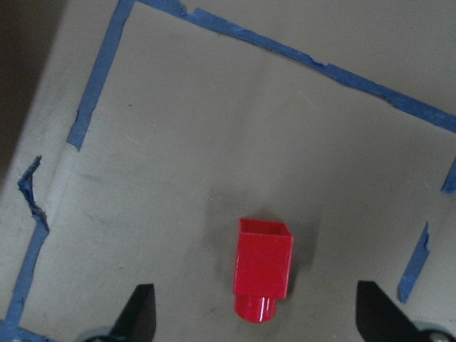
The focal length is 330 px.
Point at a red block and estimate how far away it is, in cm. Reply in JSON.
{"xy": [265, 245], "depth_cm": 18.6}
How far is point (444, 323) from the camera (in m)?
0.222
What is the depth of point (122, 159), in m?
0.213
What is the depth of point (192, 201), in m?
0.215
